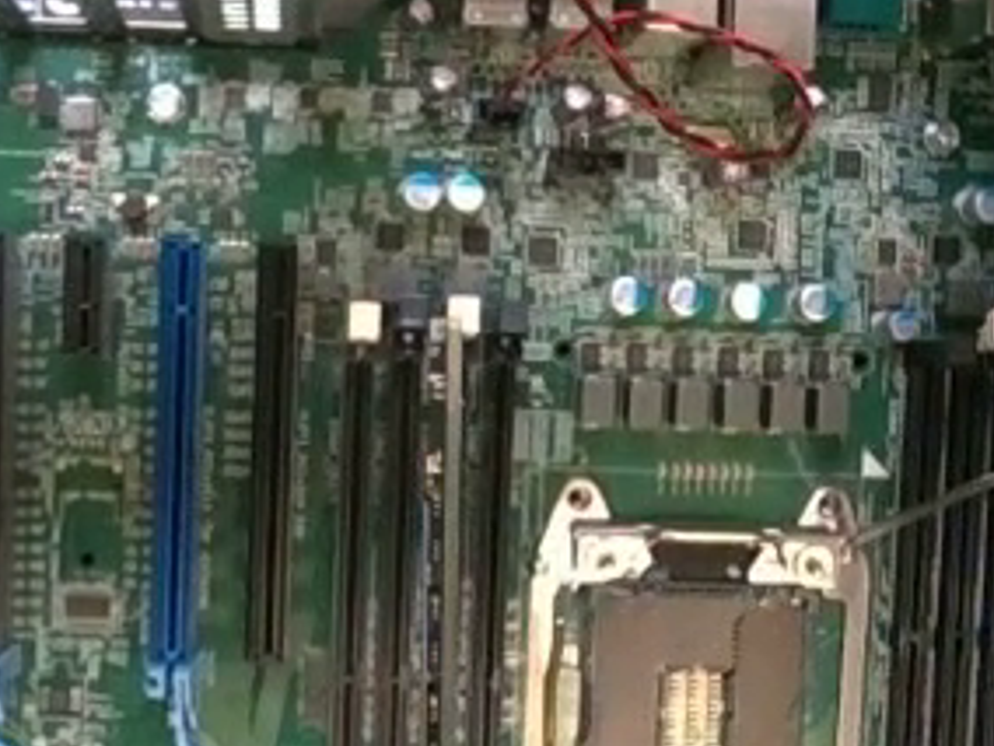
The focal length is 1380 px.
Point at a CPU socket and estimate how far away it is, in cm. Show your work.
Location: (684, 719)
Edge pixels: (527, 713), (859, 728)
Apparent size = √((859 − 527)² + (728 − 713)²) = 332 px
True size ≈ 7.6 cm
Distance from the camera = focal length × true size ÷ apparent size = 1380 × 7.6 ÷ 332 = 31.6 cm
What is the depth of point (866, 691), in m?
0.312
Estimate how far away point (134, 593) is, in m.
0.306
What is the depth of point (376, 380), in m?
0.302
